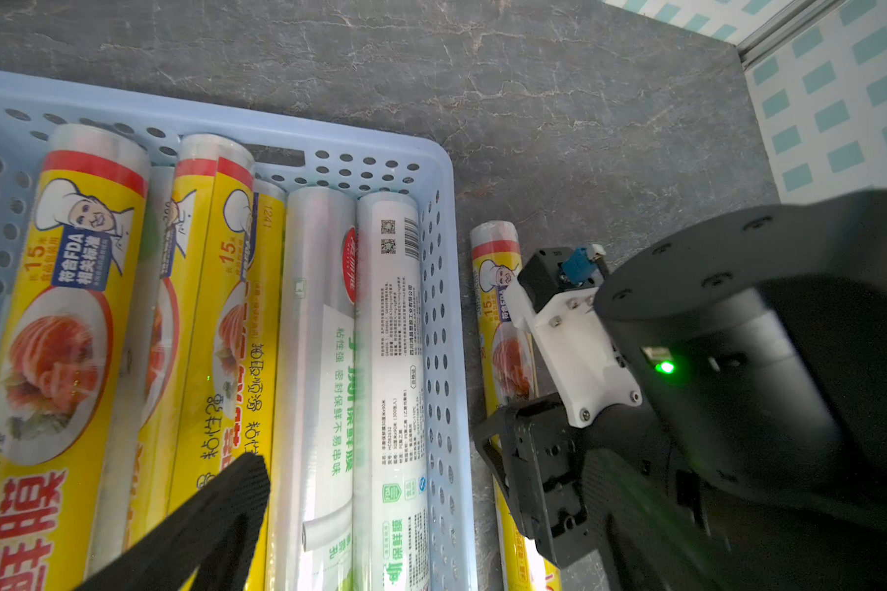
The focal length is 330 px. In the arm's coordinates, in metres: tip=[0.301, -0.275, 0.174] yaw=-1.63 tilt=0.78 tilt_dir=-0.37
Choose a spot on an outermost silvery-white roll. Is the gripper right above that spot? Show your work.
Outermost silvery-white roll: pixel (392, 526)
Going straight down, the gripper lands at: (365, 426)
Gap right in the picture ≈ 0.017 m
Gap up in the picture ≈ -0.051 m
Picture right, in the arm's axes = (cos(yaw), sin(yaw)) = (cos(-1.63), sin(-1.63)) = (-0.059, -0.998)
Picture up, in the arm's axes = (-sin(yaw), cos(yaw)) = (0.998, -0.059)
Move = gap right * picture right + gap up * picture up = 0.017 * (-0.059, -0.998) + (-0.051) * (0.998, -0.059) = (-0.052, -0.014) m
New position = tip + move = (0.301, -0.275) + (-0.052, -0.014) = (0.249, -0.289) m
Distance to move = sqrt((-0.052)^2 + (-0.014)^2) = 0.054 m
Lined up (within 0.02 m)? 0.054 >= 0.02, so no
